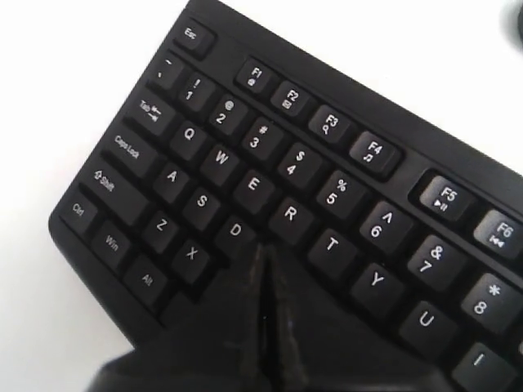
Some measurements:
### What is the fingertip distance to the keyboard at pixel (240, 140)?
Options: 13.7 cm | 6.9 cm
6.9 cm

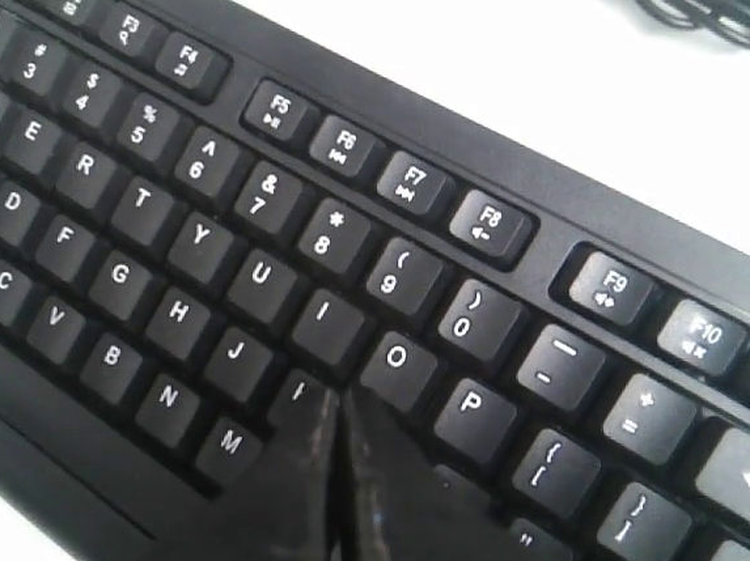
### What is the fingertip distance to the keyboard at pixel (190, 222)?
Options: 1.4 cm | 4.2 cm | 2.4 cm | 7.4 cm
7.4 cm

